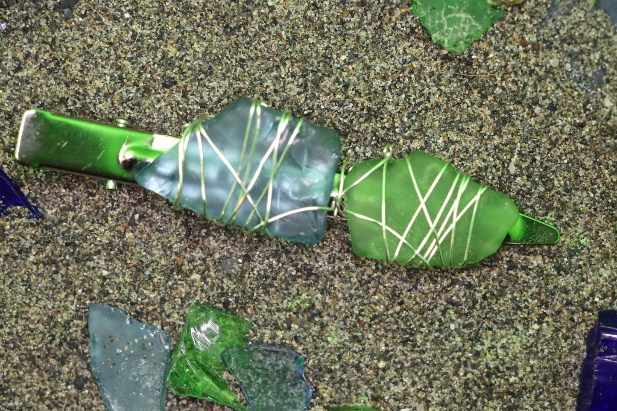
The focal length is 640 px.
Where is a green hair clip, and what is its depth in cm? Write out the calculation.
Position in the image: (293, 183)
Edge pixels: (23, 128), (556, 235)
Size in pixels = √((556 − 23)² + (235 − 128)²) = 544 px
Physical size ≈ 6.0 cm
Depth = focal length × physical size / size in pixels = 640 × 6.0 / 544 = 7.1 cm
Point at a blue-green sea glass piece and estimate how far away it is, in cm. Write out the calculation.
Position in the image: (250, 170)
Edge pixels: (135, 167), (334, 178)
Size in pixels = √((334 − 135)² + (178 − 167)²) = 199 px
Physical size ≈ 2.2 cm
Depth = focal length × physical size / size in pixels = 640 × 2.2 / 199 = 7.1 cm
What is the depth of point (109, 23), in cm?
7.5
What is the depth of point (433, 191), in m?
0.071
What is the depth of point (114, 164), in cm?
7.2
